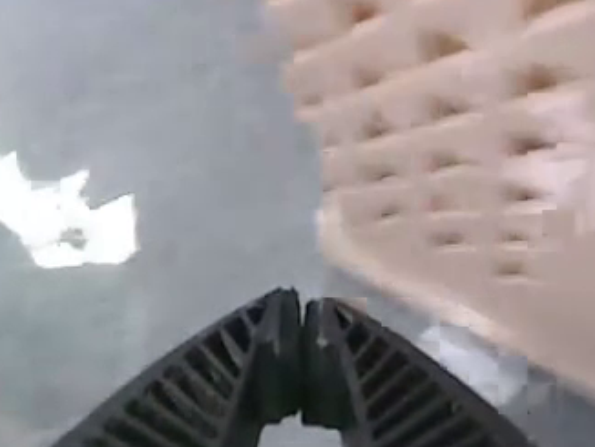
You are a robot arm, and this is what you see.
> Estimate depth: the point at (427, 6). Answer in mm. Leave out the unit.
117
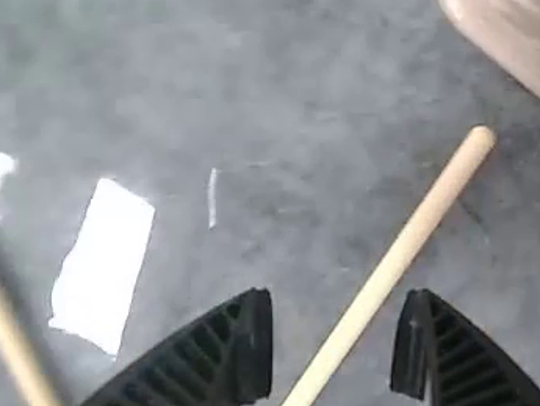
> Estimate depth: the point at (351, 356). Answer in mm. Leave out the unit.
170
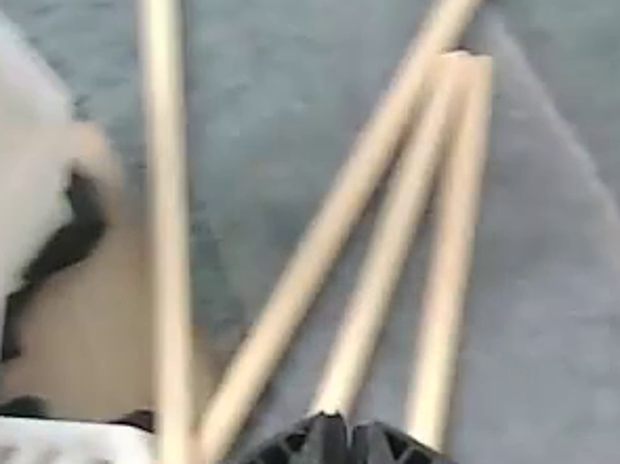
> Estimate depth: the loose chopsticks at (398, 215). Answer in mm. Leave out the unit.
177
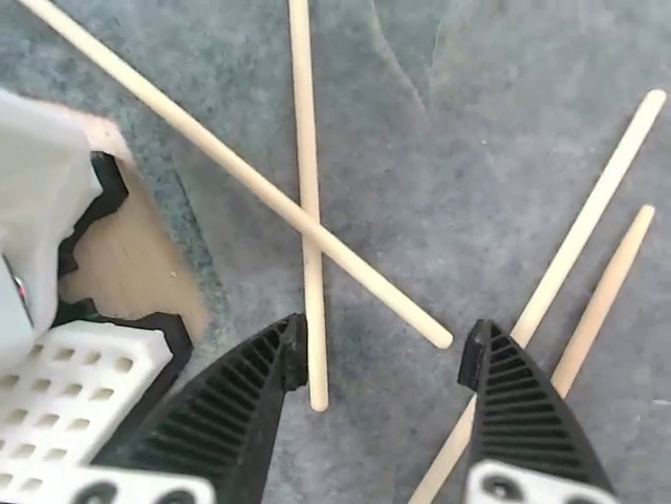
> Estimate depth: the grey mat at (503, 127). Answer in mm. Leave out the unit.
146
